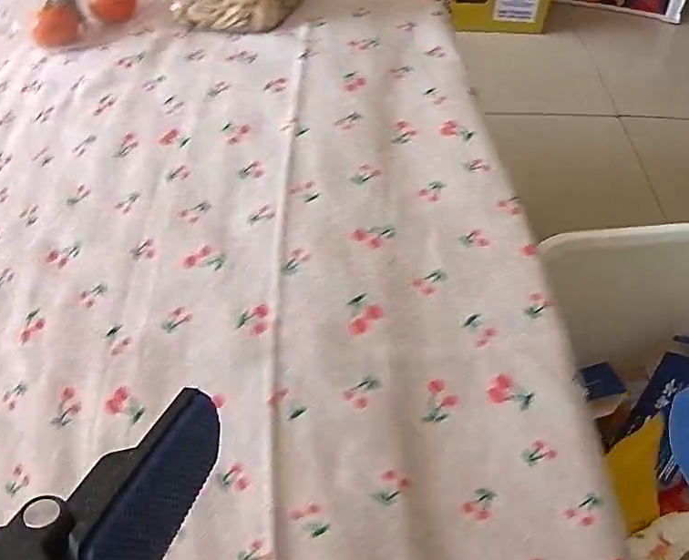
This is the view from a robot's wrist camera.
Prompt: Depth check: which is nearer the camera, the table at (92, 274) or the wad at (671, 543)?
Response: The table.

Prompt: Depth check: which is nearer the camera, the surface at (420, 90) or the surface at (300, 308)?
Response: The surface at (300, 308).

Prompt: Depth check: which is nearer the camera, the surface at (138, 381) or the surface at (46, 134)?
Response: The surface at (138, 381).

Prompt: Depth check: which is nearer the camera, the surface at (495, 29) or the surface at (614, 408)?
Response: The surface at (614, 408).

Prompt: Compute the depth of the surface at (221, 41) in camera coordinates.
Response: About 34.9 centimetres.

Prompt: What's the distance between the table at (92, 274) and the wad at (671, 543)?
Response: About 40.3 centimetres.

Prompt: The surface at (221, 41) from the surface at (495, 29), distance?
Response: About 67.1 centimetres.

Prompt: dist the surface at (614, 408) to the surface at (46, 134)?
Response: About 47.1 centimetres.

